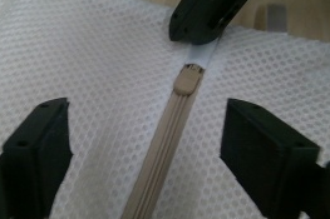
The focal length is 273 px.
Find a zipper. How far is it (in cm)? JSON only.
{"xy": [157, 168], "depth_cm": 13.1}
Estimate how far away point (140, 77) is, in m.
0.15
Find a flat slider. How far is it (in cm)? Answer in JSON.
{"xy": [187, 80], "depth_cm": 14.9}
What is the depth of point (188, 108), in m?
0.14
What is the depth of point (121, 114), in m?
0.14
